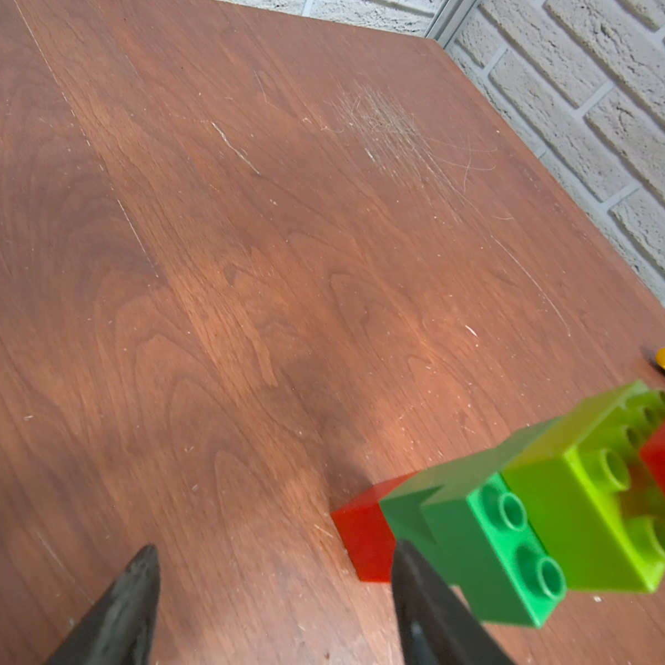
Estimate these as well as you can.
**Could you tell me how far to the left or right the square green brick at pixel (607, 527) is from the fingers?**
2.9 in right

